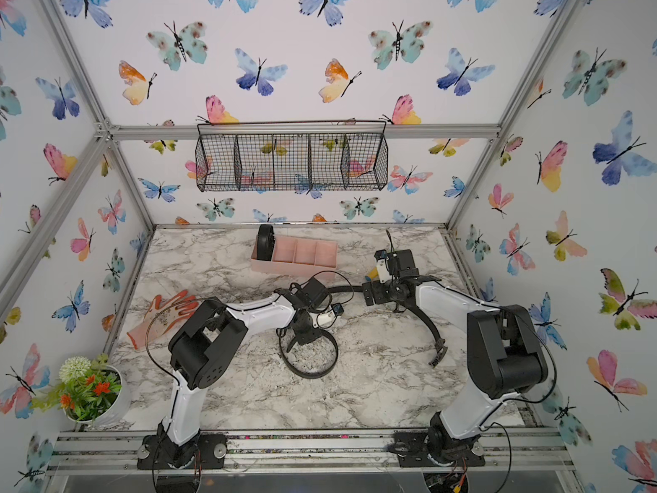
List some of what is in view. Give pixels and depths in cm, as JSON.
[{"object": "aluminium base rail", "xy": [349, 450], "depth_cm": 76.6}]
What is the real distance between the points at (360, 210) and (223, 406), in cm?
84.3
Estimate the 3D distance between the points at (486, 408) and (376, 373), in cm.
35.5
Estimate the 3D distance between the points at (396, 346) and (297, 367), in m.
0.297
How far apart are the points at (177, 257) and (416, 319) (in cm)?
83.7
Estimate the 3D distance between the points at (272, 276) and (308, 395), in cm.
40.0
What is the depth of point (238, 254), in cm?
114.4
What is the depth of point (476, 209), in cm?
117.6
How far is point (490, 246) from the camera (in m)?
1.047
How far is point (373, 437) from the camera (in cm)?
78.3
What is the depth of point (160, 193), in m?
1.159
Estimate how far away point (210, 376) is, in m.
0.516
